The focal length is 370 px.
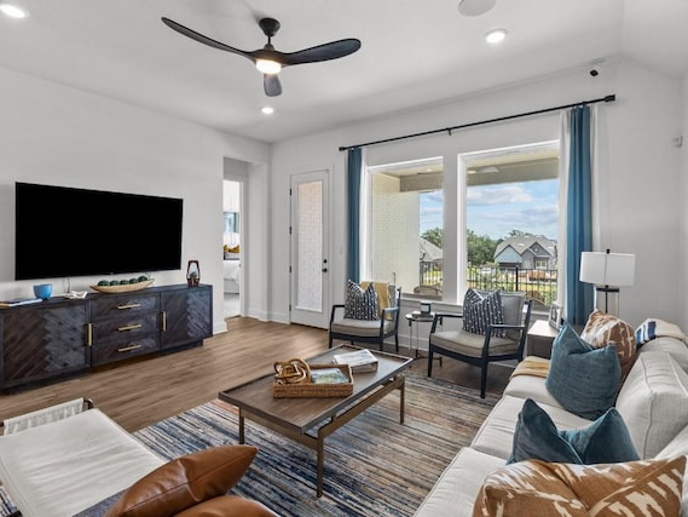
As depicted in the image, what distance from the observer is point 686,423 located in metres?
1.27

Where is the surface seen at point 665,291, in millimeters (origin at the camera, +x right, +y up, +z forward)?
(2728, -276, 3196)

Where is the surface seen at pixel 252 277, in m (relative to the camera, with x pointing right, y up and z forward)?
(-1.57, -0.33, 6.37)

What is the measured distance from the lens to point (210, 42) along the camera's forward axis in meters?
2.38

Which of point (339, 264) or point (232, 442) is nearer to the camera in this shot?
point (232, 442)

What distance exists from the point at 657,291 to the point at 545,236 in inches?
39.9

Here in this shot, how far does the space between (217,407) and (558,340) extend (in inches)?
96.4

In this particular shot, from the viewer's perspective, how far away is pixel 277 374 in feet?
7.54

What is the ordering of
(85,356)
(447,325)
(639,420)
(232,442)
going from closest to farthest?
(639,420) < (232,442) < (85,356) < (447,325)

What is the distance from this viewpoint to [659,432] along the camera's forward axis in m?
1.30

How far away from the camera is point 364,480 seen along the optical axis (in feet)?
6.71

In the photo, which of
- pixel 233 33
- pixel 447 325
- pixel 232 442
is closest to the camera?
pixel 232 442

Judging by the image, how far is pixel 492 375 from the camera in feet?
12.1

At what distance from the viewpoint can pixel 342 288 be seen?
523 centimetres

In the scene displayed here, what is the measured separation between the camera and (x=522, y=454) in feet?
3.45

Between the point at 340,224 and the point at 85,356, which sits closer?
the point at 85,356

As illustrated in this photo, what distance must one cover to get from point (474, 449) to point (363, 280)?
135 inches

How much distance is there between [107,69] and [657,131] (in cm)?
488

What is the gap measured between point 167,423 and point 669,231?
4.26 metres

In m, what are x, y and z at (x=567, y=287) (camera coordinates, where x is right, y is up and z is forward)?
(2.07, -0.27, 3.48)

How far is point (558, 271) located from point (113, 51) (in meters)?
4.47

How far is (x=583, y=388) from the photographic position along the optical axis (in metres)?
1.90
